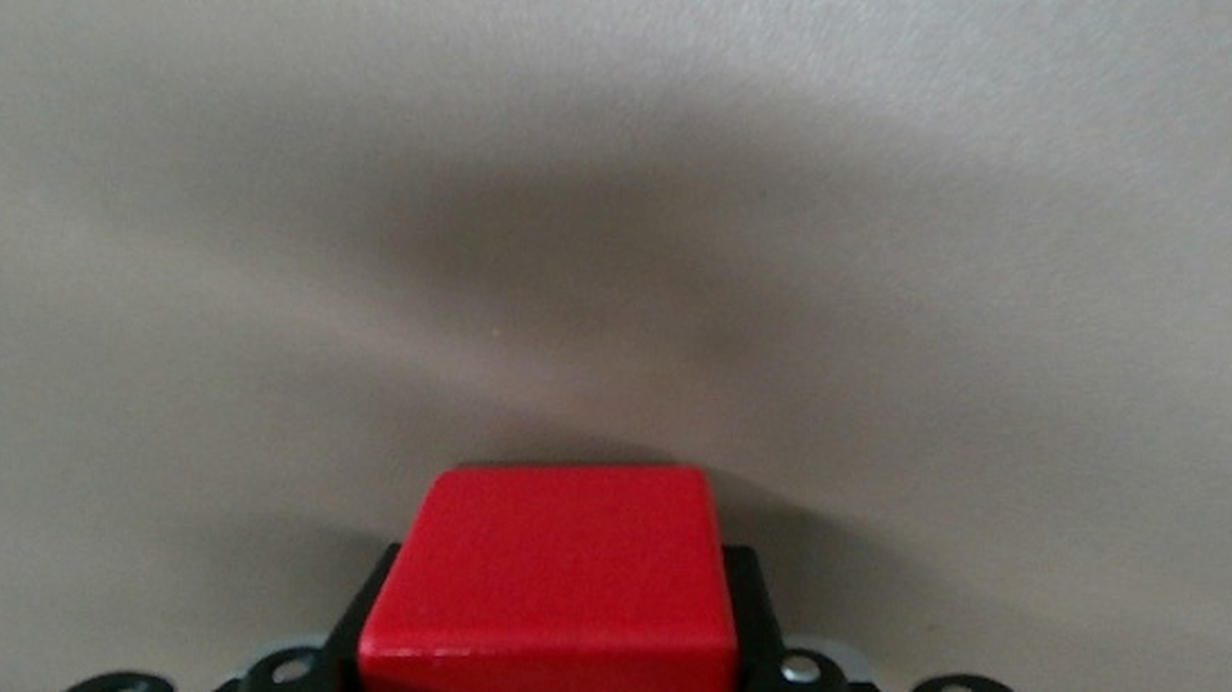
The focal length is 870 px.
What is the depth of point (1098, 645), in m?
0.155
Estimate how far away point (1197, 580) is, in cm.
15.1
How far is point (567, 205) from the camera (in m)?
0.142
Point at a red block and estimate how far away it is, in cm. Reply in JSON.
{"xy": [549, 641], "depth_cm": 11.3}
